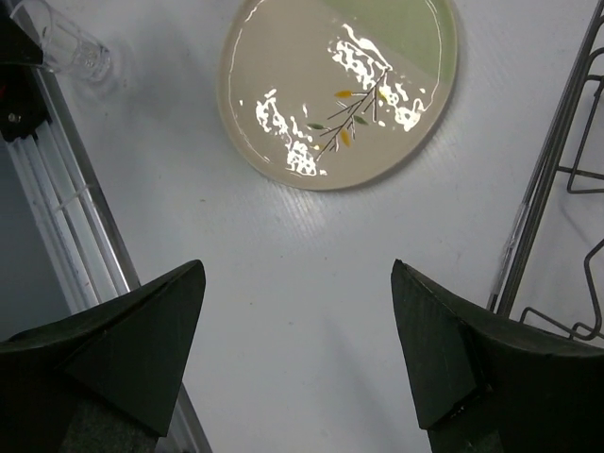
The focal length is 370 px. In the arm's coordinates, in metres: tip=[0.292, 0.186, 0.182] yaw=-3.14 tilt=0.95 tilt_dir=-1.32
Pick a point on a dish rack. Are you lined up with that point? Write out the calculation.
Dish rack: at (583, 77)
Going straight down, the gripper lands at: (371, 252)
Gap right in the image ≈ 0.150 m
Gap up in the image ≈ 0.125 m
Image right, in the arm's axes = (cos(yaw), sin(yaw)) = (cos(-3.14), sin(-3.14)) = (-1.000, -0.002)
Image up, in the arm's axes = (-sin(yaw), cos(yaw)) = (0.002, -1.000)
Move = gap right × image right + gap up × image up = 0.150 × (-1.000, -0.002) + 0.125 × (0.002, -1.000) = (-0.150, -0.125) m
New position = tip + move = (0.292, 0.186) + (-0.150, -0.125) = (0.142, 0.061) m
Length of the move = √((-0.150)² + (-0.125)²) = 0.195 m
Lined up (within 0.02 m)? 0.195 ≥ 0.02, so no
